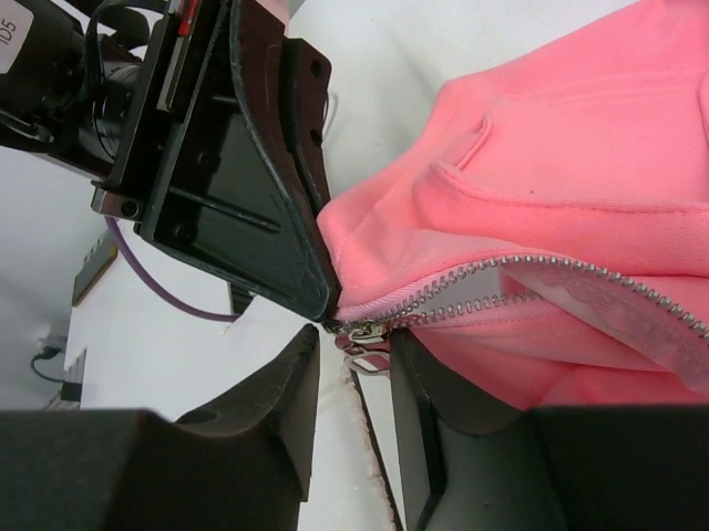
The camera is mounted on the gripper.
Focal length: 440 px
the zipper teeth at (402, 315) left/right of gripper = right
